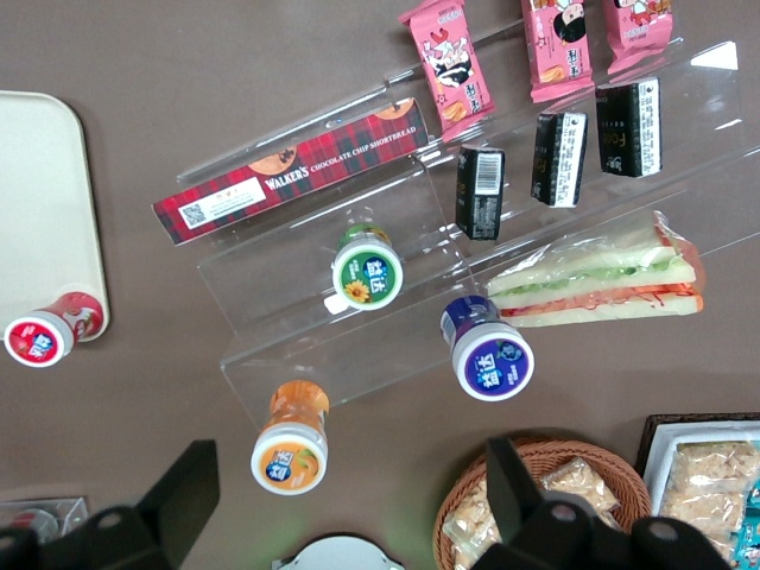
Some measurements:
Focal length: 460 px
- What's the minimum gripper opening that fits around the blue-capped bottle? Use cm. Round it. Reply in plain English.
- 5cm, roughly.
- From this vantage point, how far off is the sandwich? Use cm. Round it. Reply in plain English.
- About 31cm from the camera.
